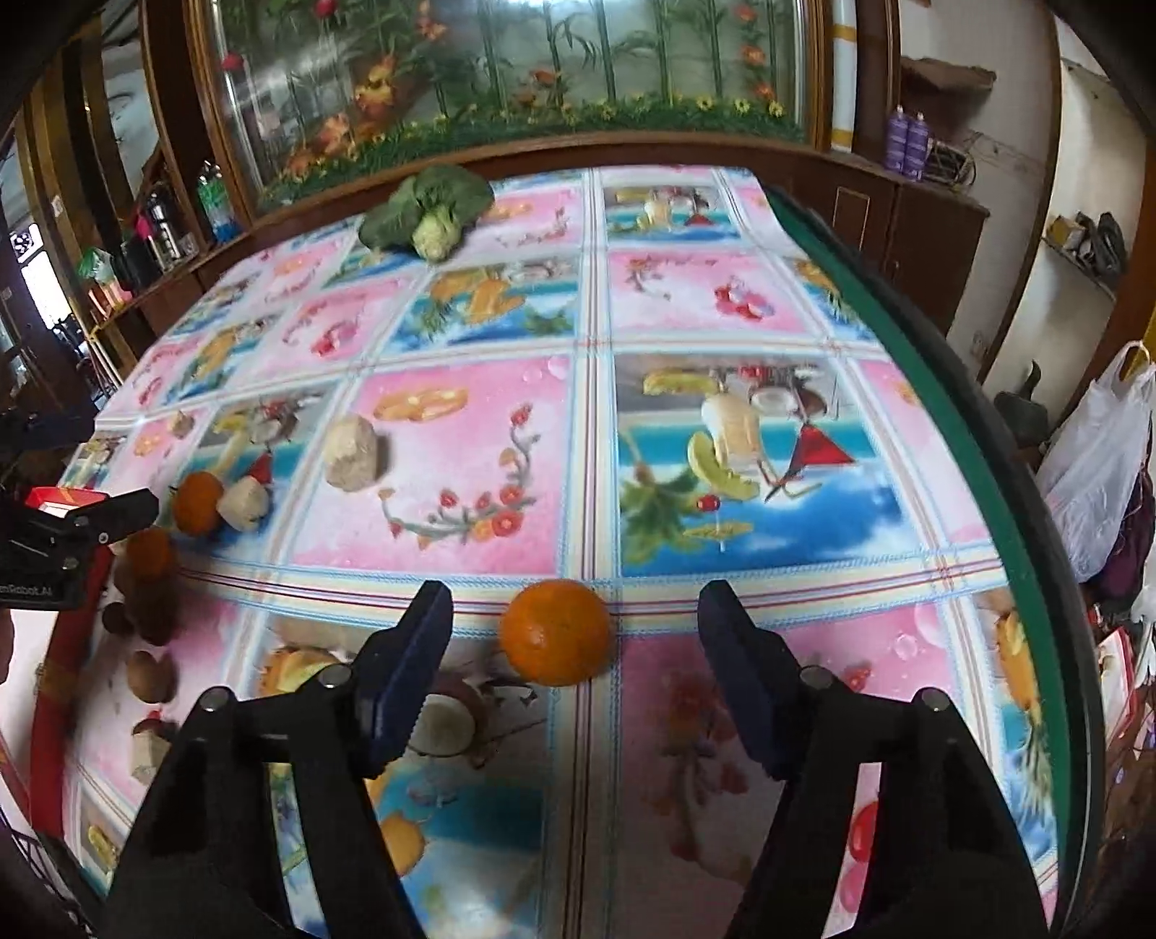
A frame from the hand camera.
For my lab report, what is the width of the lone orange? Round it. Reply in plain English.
The width across the lone orange works out to 3cm.
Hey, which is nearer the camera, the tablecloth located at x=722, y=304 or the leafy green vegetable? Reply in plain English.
Of the tablecloth and the leafy green vegetable, nearest the camera position is the tablecloth.
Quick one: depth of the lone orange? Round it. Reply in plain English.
The lone orange lies at roughly 11cm from the camera.
